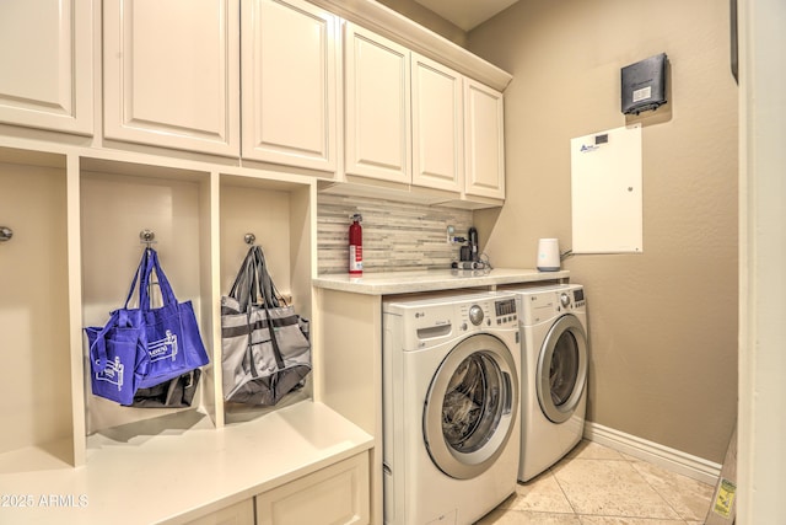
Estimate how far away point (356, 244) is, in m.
2.041
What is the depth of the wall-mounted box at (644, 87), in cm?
187.9
